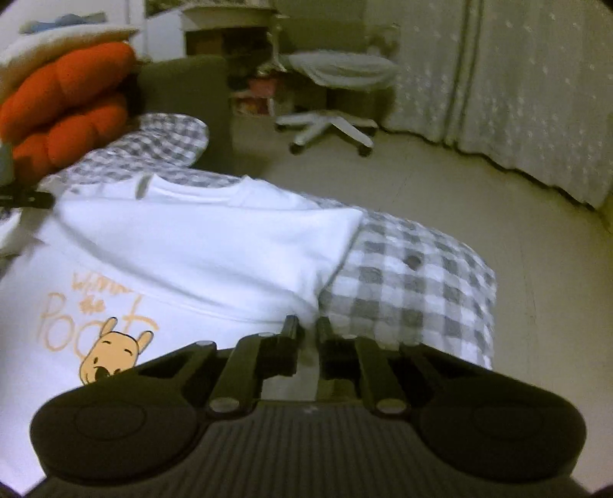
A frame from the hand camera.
(1) Does the camera see the surface at (90, 277) at a greater distance than the surface at (286, 166)? Answer yes or no.
Solution: No.
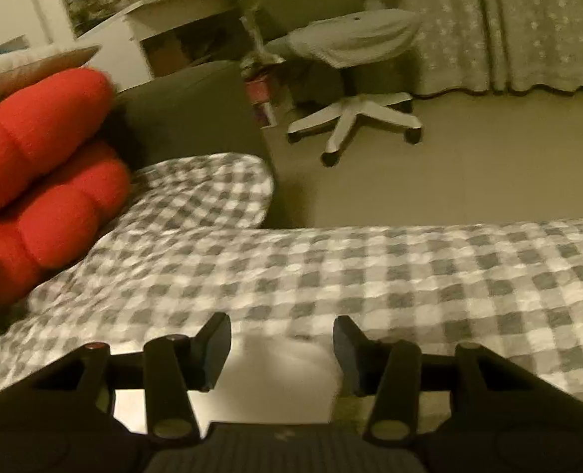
(2) Does the camera see the surface at (224, 291) at a greater distance than the surface at (334, 467)? Answer yes or no.
Solution: Yes.
